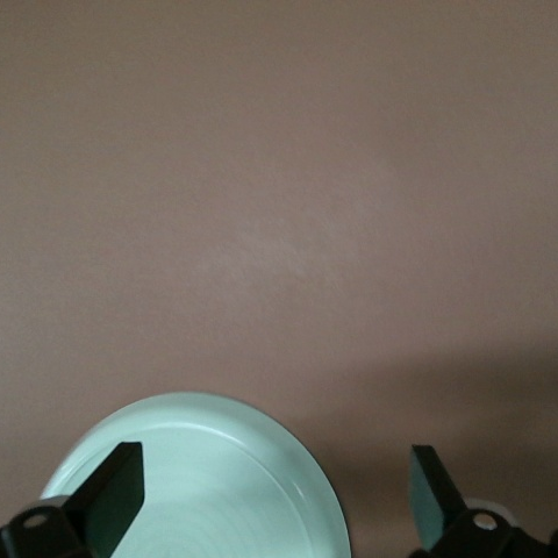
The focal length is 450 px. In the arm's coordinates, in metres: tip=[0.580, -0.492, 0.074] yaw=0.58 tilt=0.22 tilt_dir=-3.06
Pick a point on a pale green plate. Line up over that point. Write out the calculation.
Pale green plate: pixel (236, 488)
Spot straight below the gripper: (316, 400)
Offset right in the image ≈ -0.037 m
Offset up in the image ≈ -0.039 m
Image right, in the arm's axes = (cos(yaw), sin(yaw)) = (cos(0.58), sin(0.58)) = (0.836, 0.548)
Image up, in the arm's axes = (-sin(yaw), cos(yaw)) = (-0.548, 0.836)
Move = offset right * image right + offset up * image up = -0.037 * (0.836, 0.548) + (-0.039) * (-0.548, 0.836) = (-0.010, -0.053) m
Goal = tip + move = (0.580, -0.492) + (-0.010, -0.053) = (0.570, -0.545) m
Length of the move = sqrt((-0.010)^2 + (-0.053)^2) = 0.054 m
Lined up before the move (within 0.02 m)? 0.054 >= 0.02, so no
